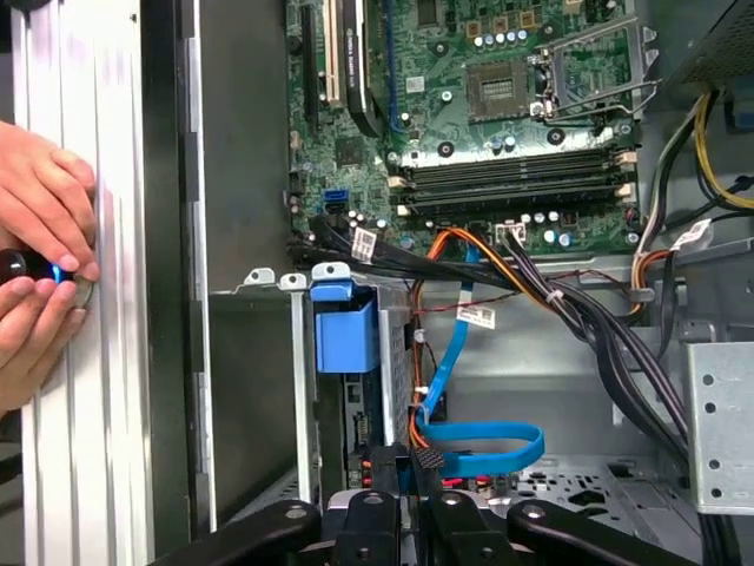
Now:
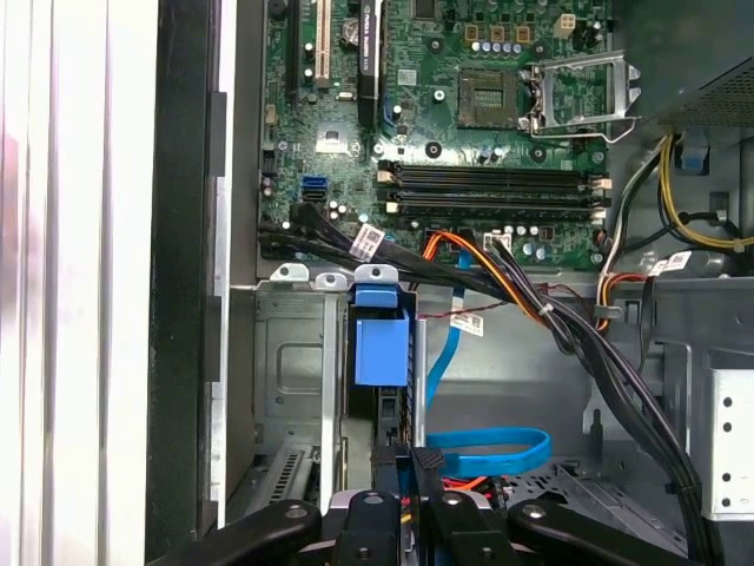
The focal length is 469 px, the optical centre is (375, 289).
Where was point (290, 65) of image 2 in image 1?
[306, 93]
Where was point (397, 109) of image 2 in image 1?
[405, 116]
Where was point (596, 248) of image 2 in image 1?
[630, 227]
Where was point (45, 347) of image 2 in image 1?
[139, 358]
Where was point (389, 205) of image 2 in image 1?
[400, 208]
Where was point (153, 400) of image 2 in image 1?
[152, 388]
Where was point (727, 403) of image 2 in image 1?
[707, 381]
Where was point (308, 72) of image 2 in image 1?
[322, 97]
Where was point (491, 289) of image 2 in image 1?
[496, 279]
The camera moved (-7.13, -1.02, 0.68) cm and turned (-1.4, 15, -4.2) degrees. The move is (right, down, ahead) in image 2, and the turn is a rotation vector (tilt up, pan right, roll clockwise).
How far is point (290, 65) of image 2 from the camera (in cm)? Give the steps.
Same point in image 1: (306, 93)
Lens distortion: small
With the camera's turn undone = (306, 93) rotated by (1.4, -15, 4.2) degrees = (188, 55)
Shift in x = 188 - 290 = -102 px
Pixels from centre = 188 - 375 = -187 px
Depth = (focal length * move right - pixels from centre * move ahead) / shift = (469 * (-7.13) - (-187) * 0.68) / (-102) = (-3343.97 - (-127.16)) / (-102) = -3216.81 / (-102) = 31.5 cm
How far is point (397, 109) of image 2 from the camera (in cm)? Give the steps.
Same point in image 1: (405, 116)
Lens distortion: small
With the camera's turn undone = (405, 116) rotated by (1.4, -15, 4.2) degrees = (294, 98)
Shift in x = 294 - 397 = -103 px
Pixels from centre = 294 - 375 = -81 px
Depth = (focal length * move right - pixels from centre * move ahead) / shift = (469 * (-7.13) - (-81) * 0.68) / (-103) = (-3343.97 - (-55.08)) / (-103) = -3288.89 / (-103) = 31.9 cm
